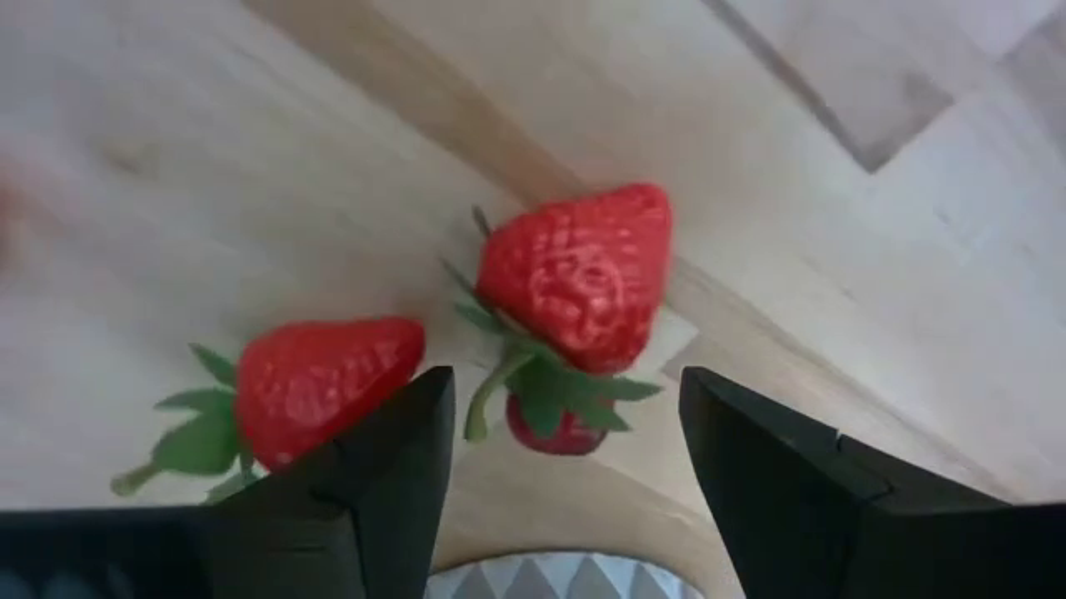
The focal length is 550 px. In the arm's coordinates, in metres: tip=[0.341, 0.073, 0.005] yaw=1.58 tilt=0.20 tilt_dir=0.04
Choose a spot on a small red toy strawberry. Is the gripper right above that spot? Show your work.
Small red toy strawberry: at (577, 273)
Spot straight below the gripper: (584, 390)
Gap right in the image ≈ -0.005 m
Gap up in the image ≈ 0.034 m
Image right, in the arm's axes = (cos(yaw), sin(yaw)) = (cos(1.58), sin(1.58)) = (-0.009, 1.000)
Image up, in the arm's axes = (-sin(yaw), cos(yaw)) = (-1.000, -0.009)
Move = gap right × image right + gap up × image up = -0.005 × (-0.009, 1.000) + 0.034 × (-1.000, -0.009) = (-0.034, -0.005) m
New position = tip + move = (0.341, 0.073) + (-0.034, -0.005) = (0.307, 0.068) m
Length of the move = √((-0.034)² + (-0.005)²) = 0.034 m
Lined up (within 0.02 m)? 0.034 ≥ 0.02, so no
